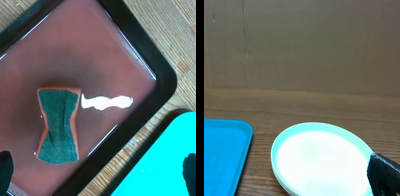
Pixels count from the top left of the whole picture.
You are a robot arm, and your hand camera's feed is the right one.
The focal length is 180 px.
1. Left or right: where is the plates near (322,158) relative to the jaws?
Right.
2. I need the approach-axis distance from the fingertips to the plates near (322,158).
17.7 centimeters.
